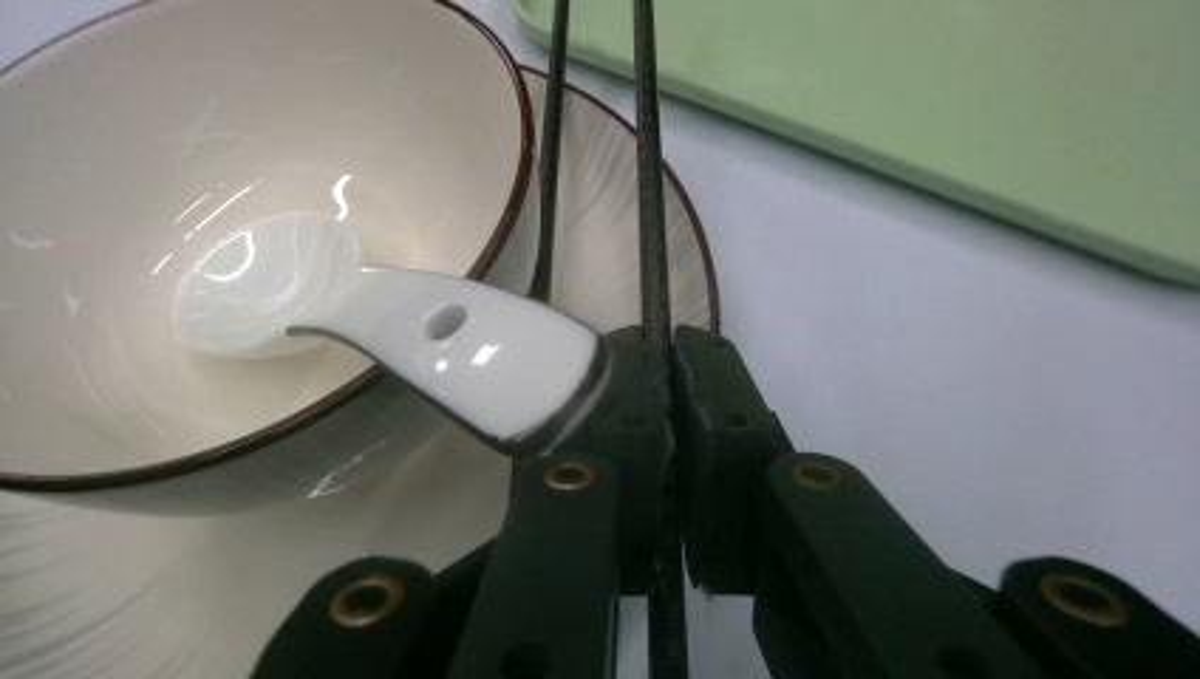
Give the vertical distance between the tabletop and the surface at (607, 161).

0.9 in.

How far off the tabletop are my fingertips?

1.8 in.

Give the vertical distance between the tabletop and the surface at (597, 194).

0.7 in.

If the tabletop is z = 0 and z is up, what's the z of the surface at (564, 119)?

1.0 in.

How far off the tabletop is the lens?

5.8 in.

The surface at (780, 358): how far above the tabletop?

0.0 in.

